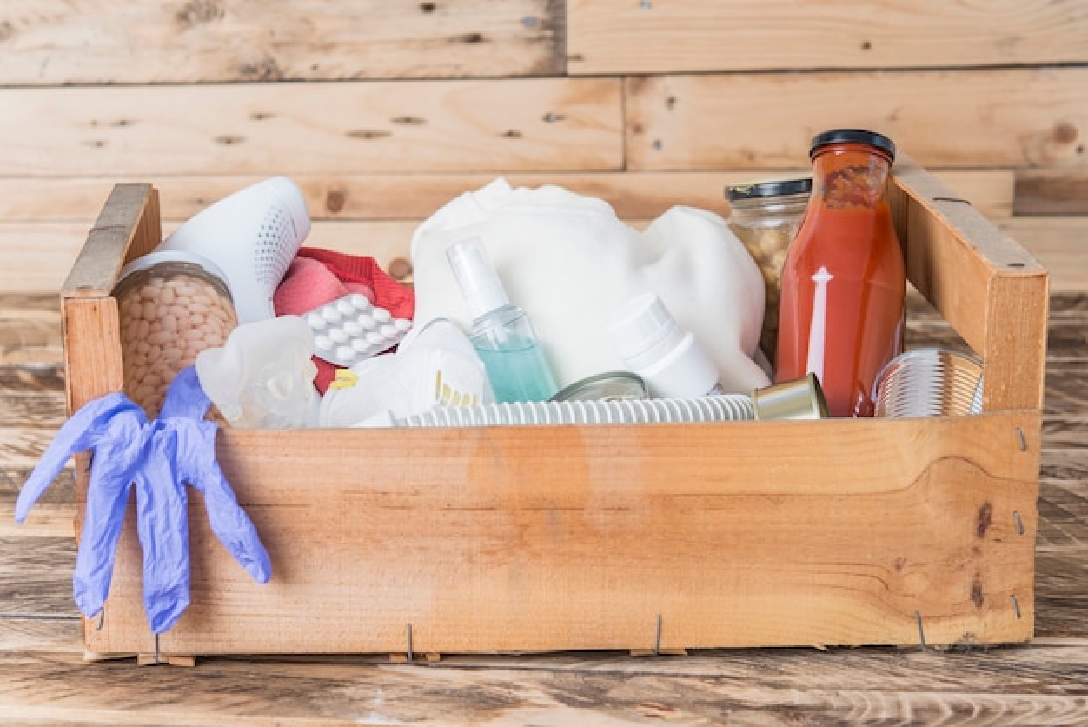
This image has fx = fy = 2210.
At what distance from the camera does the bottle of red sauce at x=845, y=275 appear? The bottle of red sauce at x=845, y=275 sits about 1.224 metres away.
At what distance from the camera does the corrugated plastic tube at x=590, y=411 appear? The corrugated plastic tube at x=590, y=411 sits about 1.138 metres away.
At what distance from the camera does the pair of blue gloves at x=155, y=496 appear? The pair of blue gloves at x=155, y=496 sits about 1.093 metres away.
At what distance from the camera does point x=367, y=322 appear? Point x=367, y=322 sits about 1.383 metres away.
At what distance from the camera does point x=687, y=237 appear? Point x=687, y=237 sits about 1.345 metres away.
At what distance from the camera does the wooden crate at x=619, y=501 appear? The wooden crate at x=619, y=501 sits about 1.112 metres away.
